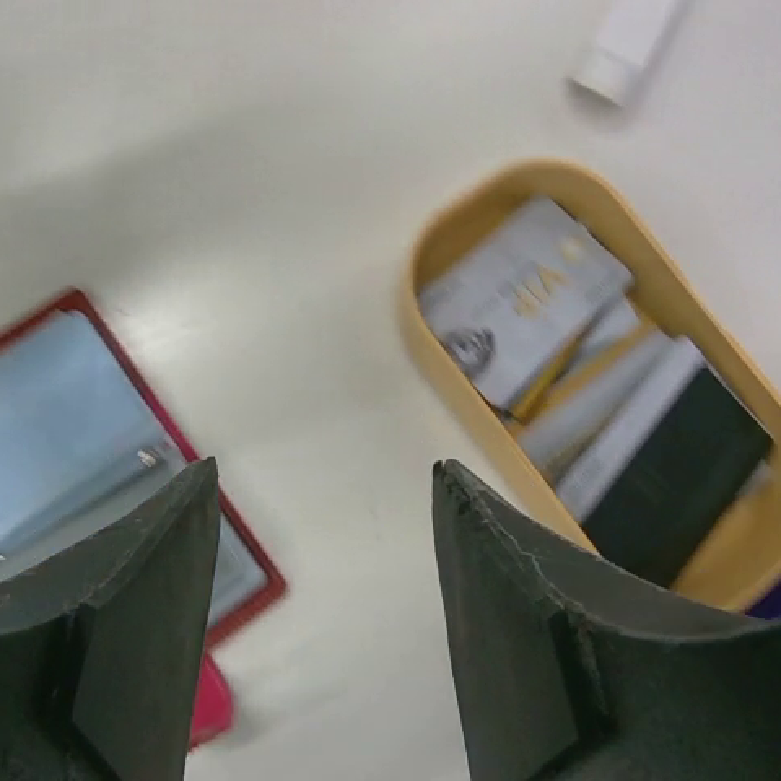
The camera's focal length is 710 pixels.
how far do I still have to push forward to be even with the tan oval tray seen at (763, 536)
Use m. 0.052 m
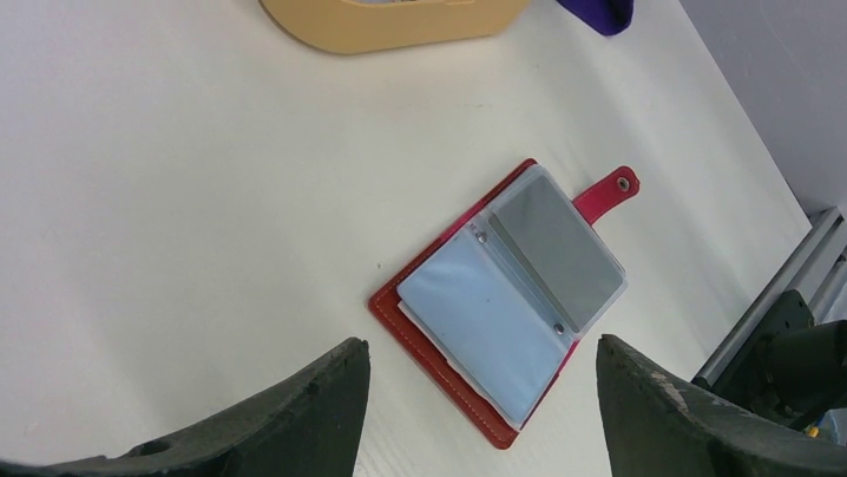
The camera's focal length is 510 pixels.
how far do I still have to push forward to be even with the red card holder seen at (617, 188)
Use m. 0.181 m
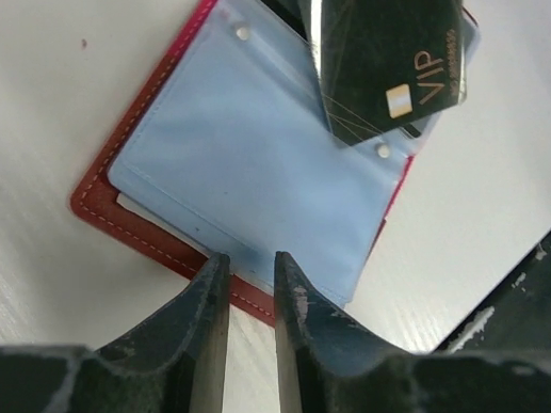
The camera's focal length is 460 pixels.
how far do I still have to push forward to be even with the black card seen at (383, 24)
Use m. 0.063 m
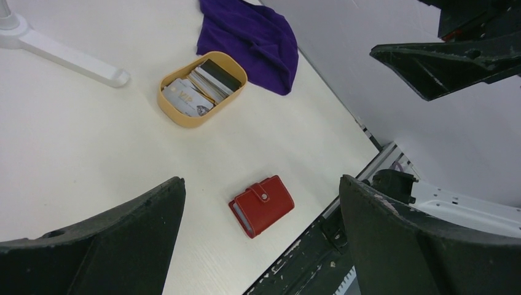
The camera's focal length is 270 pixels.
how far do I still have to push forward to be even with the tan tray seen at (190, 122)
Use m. 0.255 m
